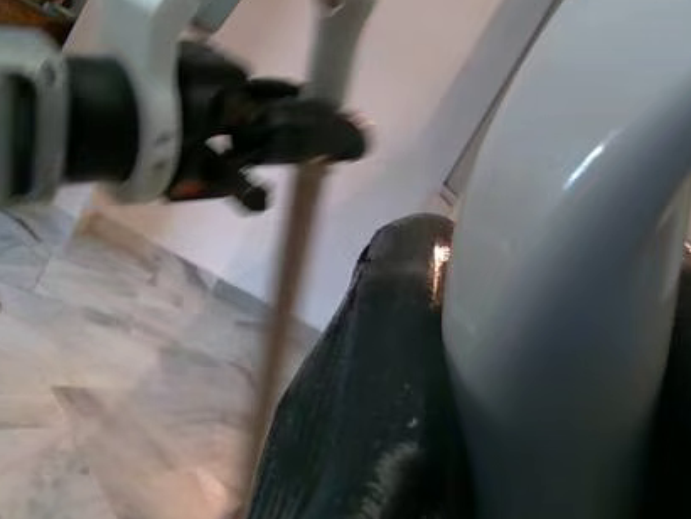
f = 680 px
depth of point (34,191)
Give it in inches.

approx. 9.7 inches

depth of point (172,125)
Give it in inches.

approx. 10.1 inches

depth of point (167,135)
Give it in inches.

approx. 10.1 inches

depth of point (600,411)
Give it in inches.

approx. 2.3 inches

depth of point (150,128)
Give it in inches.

approx. 10.0 inches

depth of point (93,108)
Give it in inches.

approx. 9.7 inches

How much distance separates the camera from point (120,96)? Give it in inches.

approx. 9.8 inches

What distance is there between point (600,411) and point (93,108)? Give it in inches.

approx. 9.0 inches

